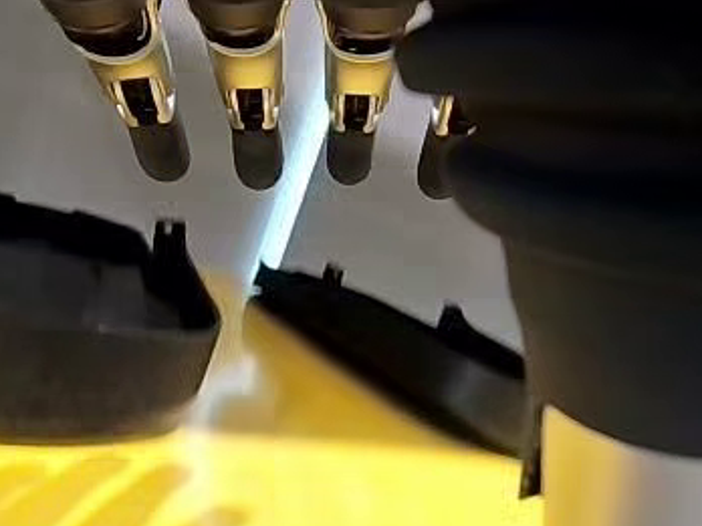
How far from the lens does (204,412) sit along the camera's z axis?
0.235m

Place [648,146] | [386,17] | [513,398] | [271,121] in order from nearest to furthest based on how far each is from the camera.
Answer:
1. [648,146]
2. [386,17]
3. [271,121]
4. [513,398]

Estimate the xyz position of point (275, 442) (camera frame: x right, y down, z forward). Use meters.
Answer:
(-0.028, 0.067, 0.229)

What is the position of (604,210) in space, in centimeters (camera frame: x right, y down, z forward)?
(2.1, -0.4, 5.7)

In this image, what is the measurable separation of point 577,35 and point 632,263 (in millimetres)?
19

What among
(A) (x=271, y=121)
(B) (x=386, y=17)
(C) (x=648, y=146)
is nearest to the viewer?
(C) (x=648, y=146)

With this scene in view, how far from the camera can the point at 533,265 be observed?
65 millimetres

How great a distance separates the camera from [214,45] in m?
0.160

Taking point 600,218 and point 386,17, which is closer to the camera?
point 600,218

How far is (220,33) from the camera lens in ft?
0.497

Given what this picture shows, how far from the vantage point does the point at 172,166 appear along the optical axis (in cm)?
17.7

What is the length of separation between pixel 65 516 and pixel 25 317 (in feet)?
0.168

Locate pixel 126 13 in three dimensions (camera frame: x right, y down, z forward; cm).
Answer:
(-4.4, -4.8, 12.5)

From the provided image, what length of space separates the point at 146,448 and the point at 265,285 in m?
0.281

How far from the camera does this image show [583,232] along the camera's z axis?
5.8 cm

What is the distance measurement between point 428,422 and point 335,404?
54 mm

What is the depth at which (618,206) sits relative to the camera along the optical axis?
0.184 ft

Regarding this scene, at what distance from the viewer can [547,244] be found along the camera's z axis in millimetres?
61

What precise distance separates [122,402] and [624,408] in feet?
0.470

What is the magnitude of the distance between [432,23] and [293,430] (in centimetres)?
20.6

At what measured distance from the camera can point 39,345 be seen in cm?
15.5

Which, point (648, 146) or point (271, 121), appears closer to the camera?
point (648, 146)
